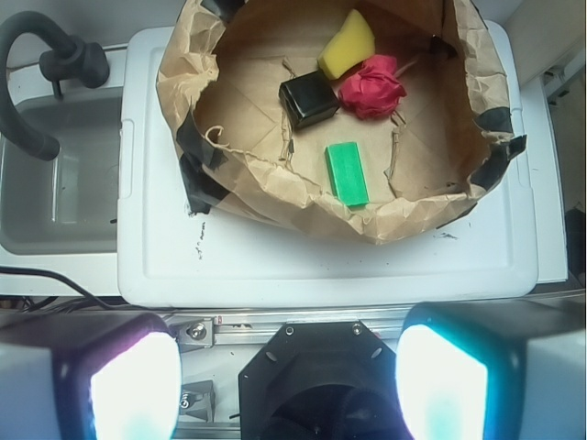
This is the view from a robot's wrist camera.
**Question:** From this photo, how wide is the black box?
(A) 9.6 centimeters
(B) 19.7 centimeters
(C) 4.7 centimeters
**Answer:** C

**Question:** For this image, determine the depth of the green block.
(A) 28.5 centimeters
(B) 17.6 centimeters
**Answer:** A

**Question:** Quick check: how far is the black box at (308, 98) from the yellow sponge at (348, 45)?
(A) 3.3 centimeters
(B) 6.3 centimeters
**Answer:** B

